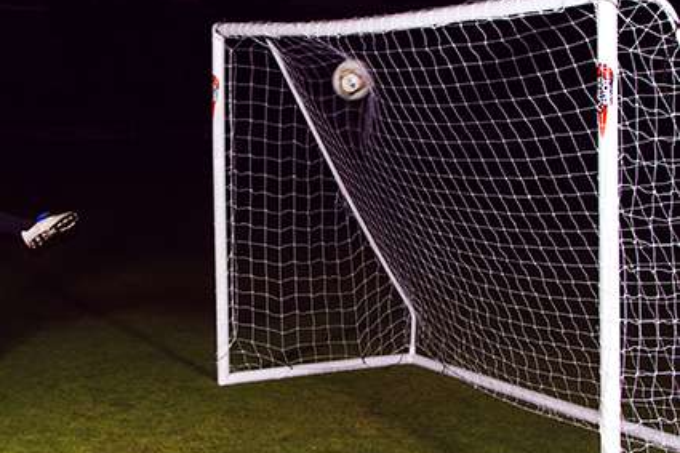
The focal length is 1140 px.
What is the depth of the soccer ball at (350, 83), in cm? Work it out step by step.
Opposite edges: (351, 58), (351, 102)
Real span ≈ 27.9 cm
Apparent span = 102 − 58 = 44 px
Distance from the camera = focal length × real span ÷ apparent span = 1140 × 27.9 ÷ 44 = 722.9 cm
